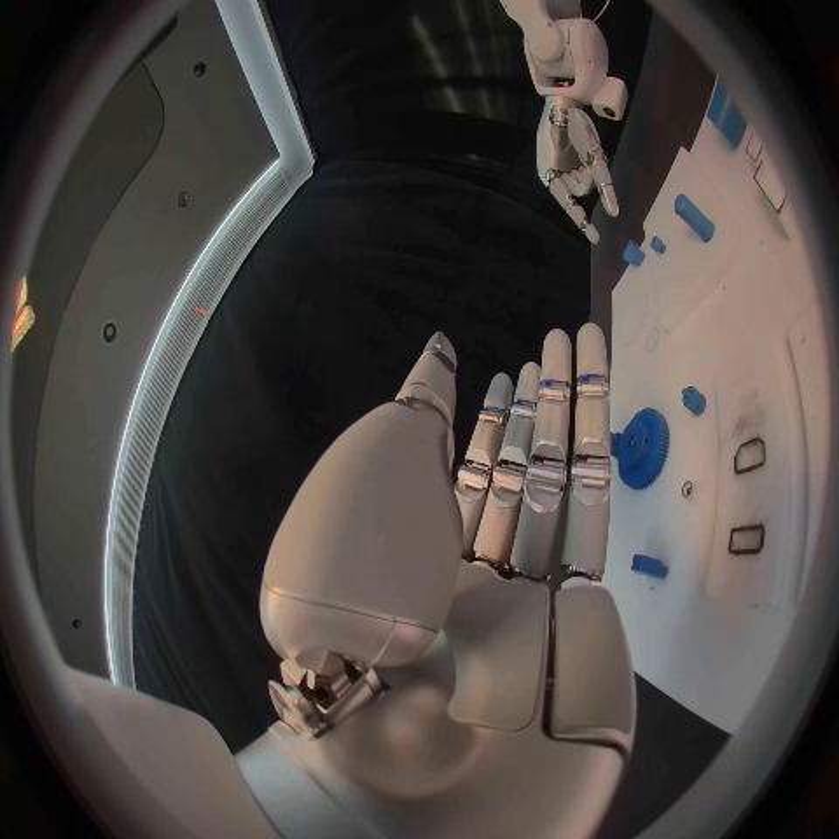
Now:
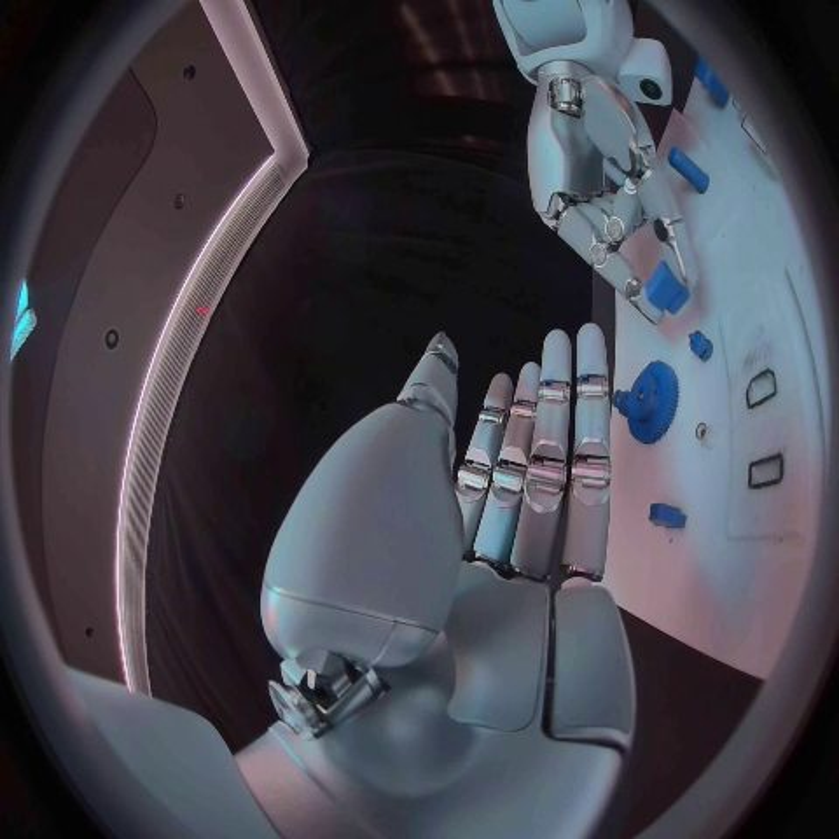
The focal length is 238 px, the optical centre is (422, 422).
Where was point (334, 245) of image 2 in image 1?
[335, 256]
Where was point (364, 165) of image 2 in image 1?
[368, 176]
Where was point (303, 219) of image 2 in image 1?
[305, 227]
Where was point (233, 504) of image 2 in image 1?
[225, 510]
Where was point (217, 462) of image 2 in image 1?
[210, 467]
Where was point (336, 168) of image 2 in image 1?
[340, 178]
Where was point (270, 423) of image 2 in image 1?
[264, 433]
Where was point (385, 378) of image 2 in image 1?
[381, 395]
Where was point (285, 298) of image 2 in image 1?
[284, 306]
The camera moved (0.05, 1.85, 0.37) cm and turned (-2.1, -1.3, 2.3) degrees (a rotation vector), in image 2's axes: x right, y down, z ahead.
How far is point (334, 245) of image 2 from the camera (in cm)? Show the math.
Match in image 1: (335, 256)
Lens distortion: too large to triangulate
Depth by eye ≈ 79.4 cm
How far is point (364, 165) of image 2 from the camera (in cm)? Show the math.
Match in image 1: (368, 176)
Lens distortion: too large to triangulate
Depth by eye ≈ 90.3 cm
